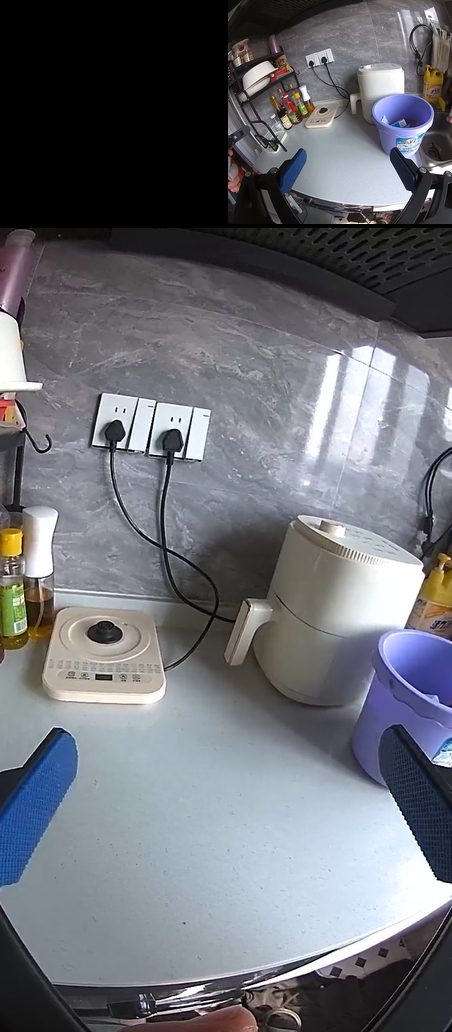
Distance of the flat cream induction plate near column 322, row 117 from the lens, in cm?
62.0 centimetres

What's the depth of the white counter near column 348, row 155 in this frame, in cm?
38.7 centimetres

Please determine whether the point at column 398, row 42 is closer to the camera than the blue-and-white carton near column 398, row 124. Answer yes or no.
no

Range to the cream air fryer near column 379, row 89, in cm?
38.2 centimetres

Which has the larger depth value, the point at column 363, row 31 or the point at column 354, row 77?
the point at column 354, row 77

the depth at the point at column 290, row 129, in cm?
65.7 centimetres

nearer the camera? the point at column 404, row 39 or the point at column 389, row 194
the point at column 389, row 194

